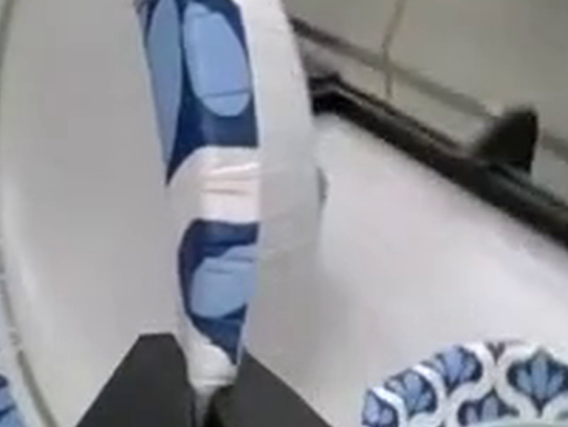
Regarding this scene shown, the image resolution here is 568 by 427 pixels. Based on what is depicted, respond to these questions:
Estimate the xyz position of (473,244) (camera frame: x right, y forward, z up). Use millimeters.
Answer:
(118, 644, -20)

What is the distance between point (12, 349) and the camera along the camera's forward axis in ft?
0.705

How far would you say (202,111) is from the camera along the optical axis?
100 mm

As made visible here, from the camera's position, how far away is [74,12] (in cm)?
20.6

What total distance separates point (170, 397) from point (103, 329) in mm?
115

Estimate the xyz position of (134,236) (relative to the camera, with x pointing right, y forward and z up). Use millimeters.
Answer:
(-32, 192, -5)

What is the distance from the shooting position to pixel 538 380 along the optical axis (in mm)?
468

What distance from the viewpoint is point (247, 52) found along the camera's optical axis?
0.103 metres

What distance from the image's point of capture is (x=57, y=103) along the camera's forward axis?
0.214 metres

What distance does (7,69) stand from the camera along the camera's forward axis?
0.227 meters

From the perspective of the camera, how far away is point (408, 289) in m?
0.606

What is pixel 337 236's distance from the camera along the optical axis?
25.65 inches

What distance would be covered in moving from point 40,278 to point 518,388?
30.8cm

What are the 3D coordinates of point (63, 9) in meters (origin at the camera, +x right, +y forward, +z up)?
(-0.051, 0.209, 0.047)
